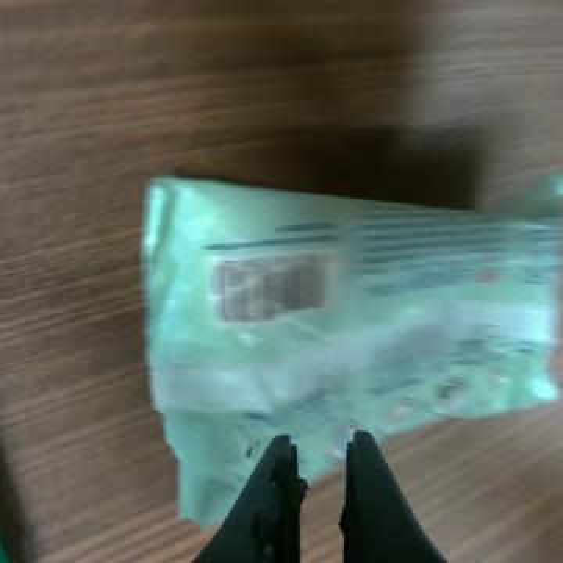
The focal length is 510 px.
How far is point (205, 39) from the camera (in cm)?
11.2
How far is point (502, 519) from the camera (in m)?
0.243
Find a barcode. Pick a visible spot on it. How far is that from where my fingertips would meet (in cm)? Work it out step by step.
Where the fingertips would meet: pixel (319, 462), depth ≈ 9.5 cm
Barcode: pixel (268, 288), depth ≈ 11.1 cm
Forward = object depth - fingertip depth = 11.1 - 9.5 = 1.6 cm
Right of the fingertips ≈ -1.1 cm
Down from the fingertips ≈ -3.3 cm
Total distance = sqrt(forward^2 + right^2 + down^2) = sqrt(1.6^2 + (-1.1)^2 + (-3.3)^2) = 3.8 cm
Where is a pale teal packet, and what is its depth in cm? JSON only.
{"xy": [354, 313], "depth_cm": 11.9}
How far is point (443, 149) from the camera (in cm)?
15.5
